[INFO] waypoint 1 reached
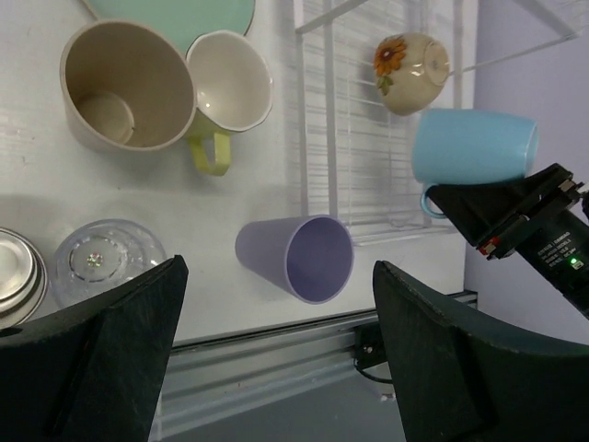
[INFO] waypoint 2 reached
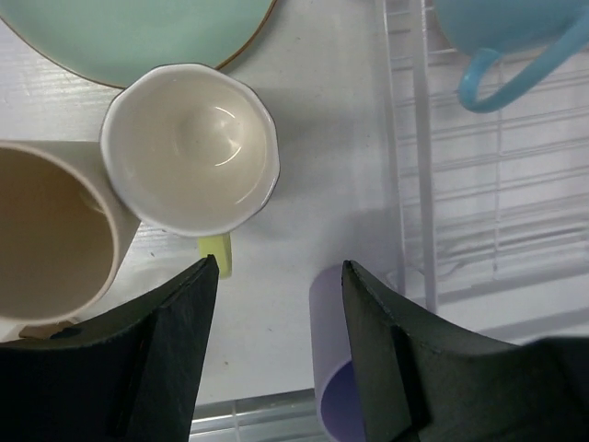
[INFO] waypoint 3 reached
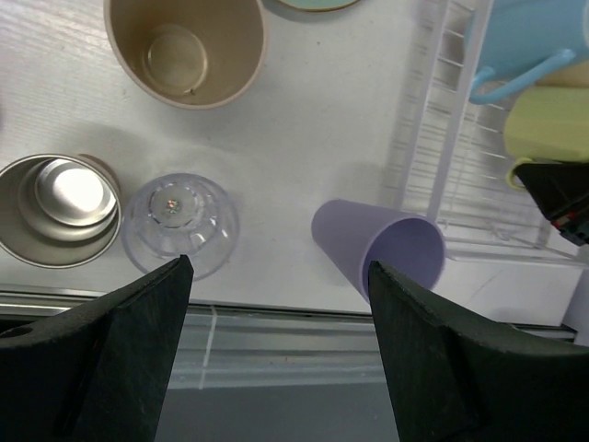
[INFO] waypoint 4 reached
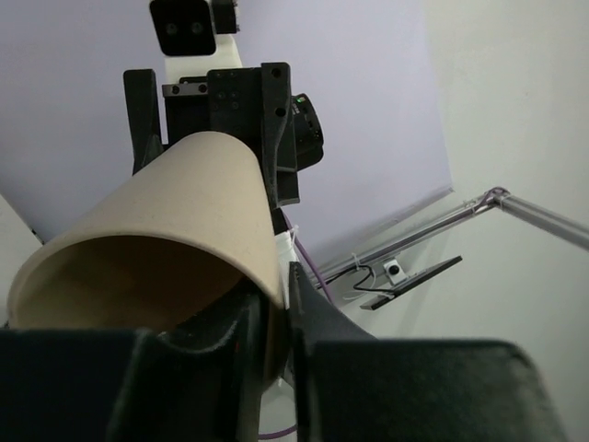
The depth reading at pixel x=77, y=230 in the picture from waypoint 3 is 0.313 metres.
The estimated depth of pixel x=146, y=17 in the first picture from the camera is 0.358 metres.
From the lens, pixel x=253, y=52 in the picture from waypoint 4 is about 0.693 metres away.
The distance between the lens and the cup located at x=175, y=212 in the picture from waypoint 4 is 0.104 metres.
